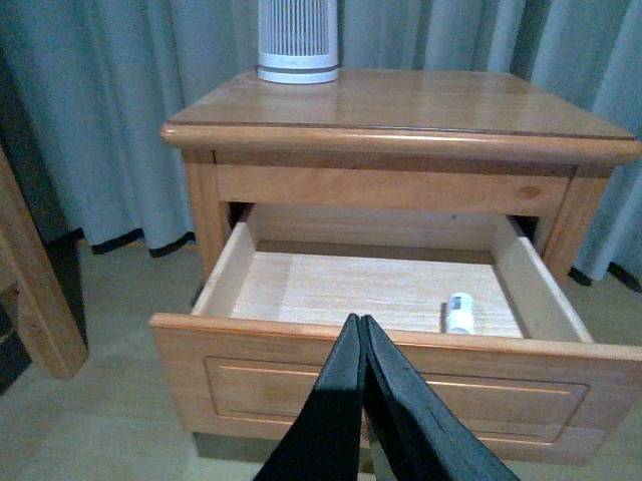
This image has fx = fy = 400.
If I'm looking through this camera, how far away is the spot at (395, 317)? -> 44.4 cm
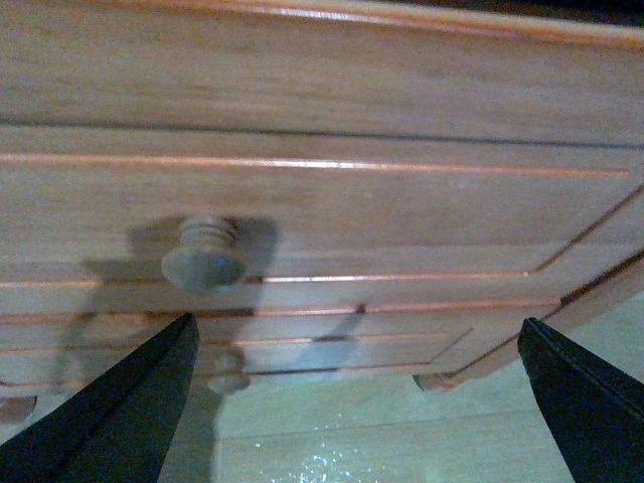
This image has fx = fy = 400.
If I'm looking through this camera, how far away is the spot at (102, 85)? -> 7.6 cm
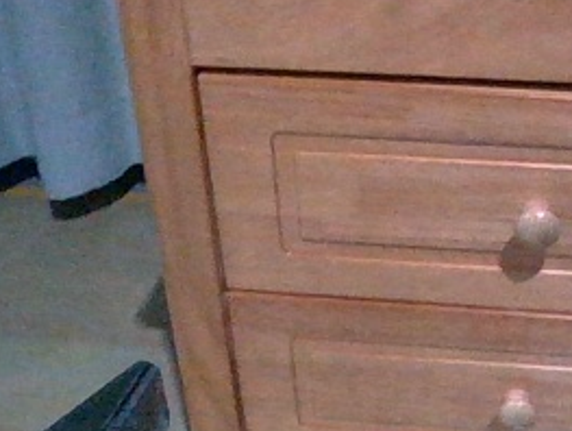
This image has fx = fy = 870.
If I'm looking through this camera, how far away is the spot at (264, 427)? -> 59.5 cm
